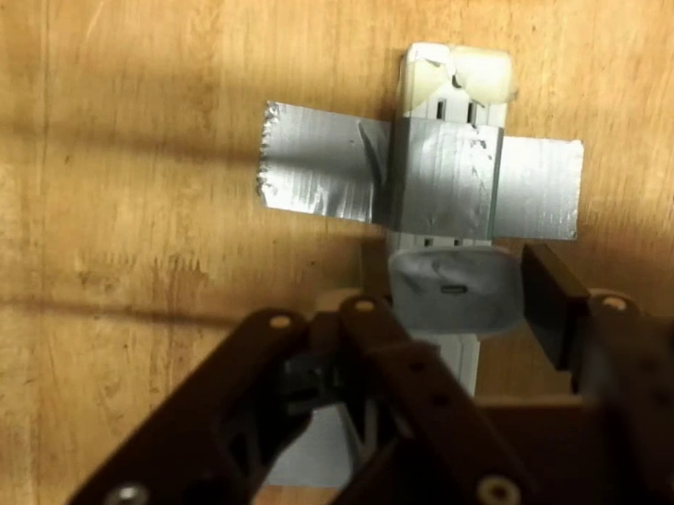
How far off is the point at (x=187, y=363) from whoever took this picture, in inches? 10.2
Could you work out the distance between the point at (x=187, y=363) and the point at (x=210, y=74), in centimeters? 13.5
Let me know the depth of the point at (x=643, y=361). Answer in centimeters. 9.8
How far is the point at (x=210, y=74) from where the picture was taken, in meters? 0.242
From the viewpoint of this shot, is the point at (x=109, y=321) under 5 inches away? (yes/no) No
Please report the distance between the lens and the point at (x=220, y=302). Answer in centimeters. 25.4
